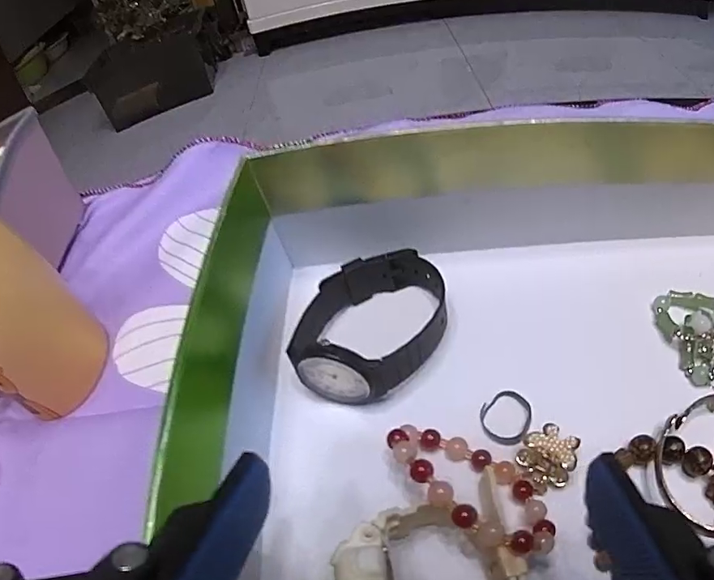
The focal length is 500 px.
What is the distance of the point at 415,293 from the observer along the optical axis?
229mm

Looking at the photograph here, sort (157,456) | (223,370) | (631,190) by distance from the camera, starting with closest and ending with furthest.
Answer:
(157,456) → (223,370) → (631,190)

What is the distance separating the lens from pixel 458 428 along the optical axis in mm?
185

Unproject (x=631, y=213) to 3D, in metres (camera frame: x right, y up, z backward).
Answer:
(0.129, 0.039, -0.209)

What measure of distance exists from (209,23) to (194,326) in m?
1.650

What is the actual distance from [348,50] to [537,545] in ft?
5.138

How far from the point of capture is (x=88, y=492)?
0.656ft

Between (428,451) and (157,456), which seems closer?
(157,456)

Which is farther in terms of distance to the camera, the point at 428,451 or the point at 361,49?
the point at 361,49

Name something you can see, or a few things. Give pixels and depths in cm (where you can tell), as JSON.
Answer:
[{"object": "black watch", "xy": [374, 335], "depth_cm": 22.0}, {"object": "green-rimmed box", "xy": [199, 331], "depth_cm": 15.5}, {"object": "red-and-pink bead bracelet", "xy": [475, 485]}, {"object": "dark ring", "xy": [505, 416]}, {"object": "gold flower brooch", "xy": [548, 457], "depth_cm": 15.9}]

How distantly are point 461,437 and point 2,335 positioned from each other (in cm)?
21.2

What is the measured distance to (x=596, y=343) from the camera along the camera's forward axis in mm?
194

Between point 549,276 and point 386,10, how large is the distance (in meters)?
1.558

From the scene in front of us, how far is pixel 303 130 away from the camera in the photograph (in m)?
1.196

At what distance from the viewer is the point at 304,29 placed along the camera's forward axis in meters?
1.509

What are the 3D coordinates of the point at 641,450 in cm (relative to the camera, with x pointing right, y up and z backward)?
(10.4, -5.9, -15.5)

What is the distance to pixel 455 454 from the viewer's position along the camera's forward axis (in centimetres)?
17.5

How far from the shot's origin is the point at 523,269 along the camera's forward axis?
0.225 meters
